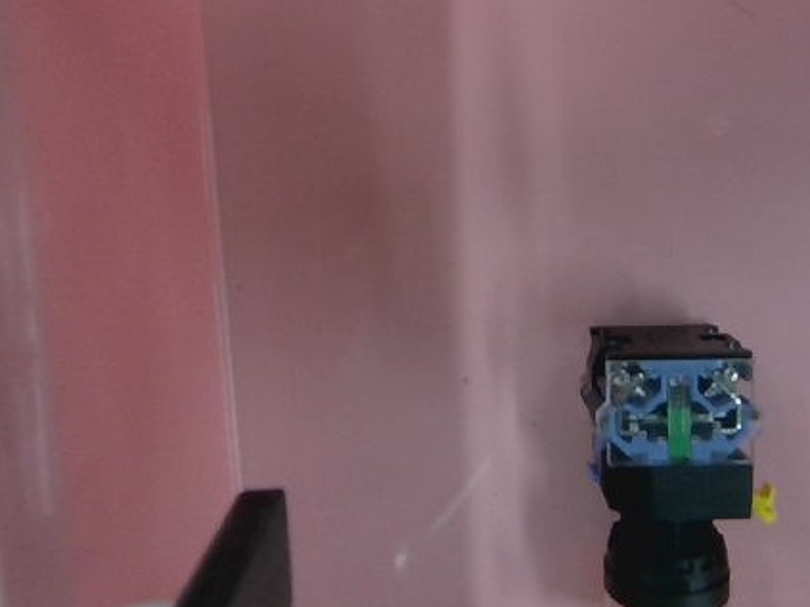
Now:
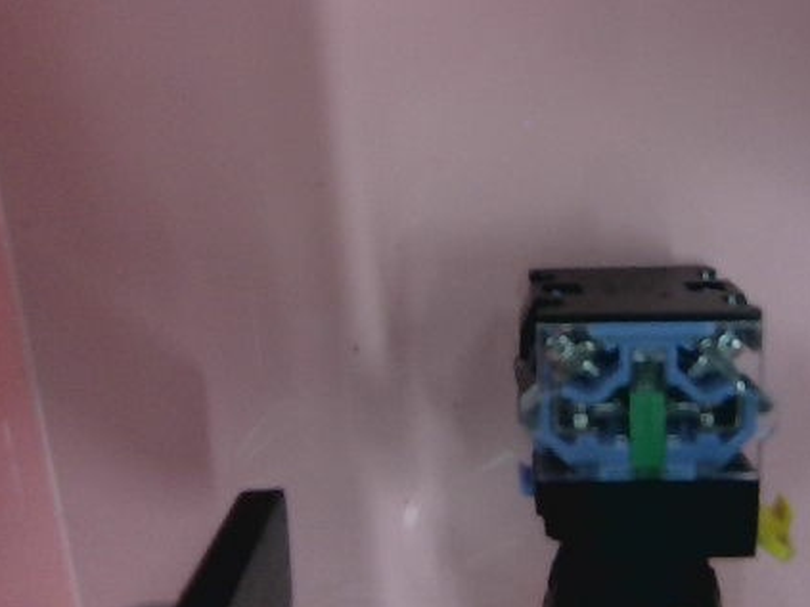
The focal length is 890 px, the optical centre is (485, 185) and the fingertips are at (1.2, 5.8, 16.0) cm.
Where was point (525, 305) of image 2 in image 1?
[590, 351]
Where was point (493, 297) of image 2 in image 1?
[563, 346]
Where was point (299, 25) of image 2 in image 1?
[442, 149]
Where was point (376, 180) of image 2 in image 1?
[487, 260]
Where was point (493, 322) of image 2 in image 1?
[563, 364]
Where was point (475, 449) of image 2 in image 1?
[550, 452]
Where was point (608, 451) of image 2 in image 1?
[653, 446]
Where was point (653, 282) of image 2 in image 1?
[678, 334]
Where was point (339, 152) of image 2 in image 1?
[464, 238]
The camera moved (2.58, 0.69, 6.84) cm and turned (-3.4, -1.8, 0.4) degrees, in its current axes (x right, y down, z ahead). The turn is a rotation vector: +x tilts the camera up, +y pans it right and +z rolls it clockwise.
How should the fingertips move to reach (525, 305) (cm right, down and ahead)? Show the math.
In image 1: (590, 351)
Lens distortion: small
With the camera's turn undone = (590, 351) rotated by (3.4, 1.8, -0.4) degrees = (618, 297)
Disparity in x = 618 - 525 = 93 px
Pixels from centre = 618 - 485 = 133 px
Depth = (focal length * move right - pixels from centre * move ahead) / disparity = (890 * 2.58 - 133 * 6.84) / 93 = (2296.2 - 909.72) / 93 = 1386.48 / 93 = 14.9 cm
Right of the camera = (x - centre x) * depth / focal length = (525 - 485) * 14.9 / 890 = 0.7 cm
Down from the camera = (y - centre y) * depth / focal length = (305 - 185) * 14.9 / 890 = 2.0 cm
From the fingertips = (right, down, depth) - fingertips = (0.7, 2.0, 14.9) - (1.2, 5.8, 16.0) = (-0.5, -3.8, -1.1) cm
Would the fingertips close on that exact spot? no
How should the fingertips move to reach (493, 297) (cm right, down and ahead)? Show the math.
In image 1: (563, 346)
Lens distortion: small
With the camera's turn undone = (563, 346) rotated by (3.4, 1.8, -0.4) degrees = (591, 292)
Disparity in x = 591 - 493 = 98 px
Pixels from centre = 591 - 485 = 106 px
Depth = (focal length * move right - pixels from centre * move ahead) / disparity = (890 * 2.58 - 106 * 6.84) / 98 = (2296.2 - 725.04) / 98 = 1571.16 / 98 = 16.0 cm
Right of the camera = (x - centre x) * depth / focal length = (493 - 485) * 16.0 / 890 = 0.1 cm
Down from the camera = (y - centre y) * depth / focal length = (297 - 185) * 16.0 / 890 = 2.0 cm
From the fingertips = (right, down, depth) - fingertips = (0.1, 2.0, 16.0) - (1.2, 5.8, 16.0) = (-1.1, -3.8, 0.0) cm
Would the fingertips close on that exact spot? no
